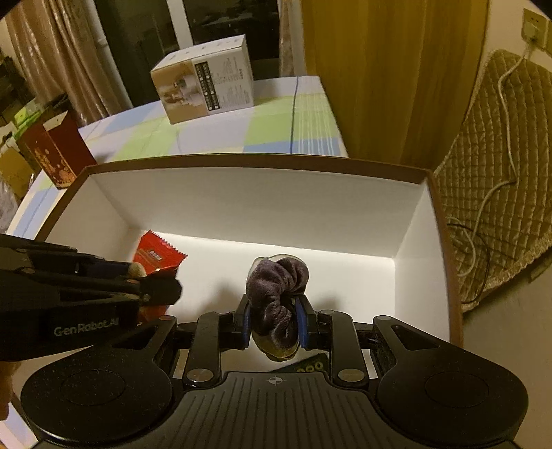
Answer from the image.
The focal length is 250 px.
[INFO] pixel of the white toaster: Not visible.
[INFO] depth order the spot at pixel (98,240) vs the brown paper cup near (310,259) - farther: No brown paper cup in view.
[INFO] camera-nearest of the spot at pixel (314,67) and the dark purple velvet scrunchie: The dark purple velvet scrunchie.
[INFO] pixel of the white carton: (207,88)
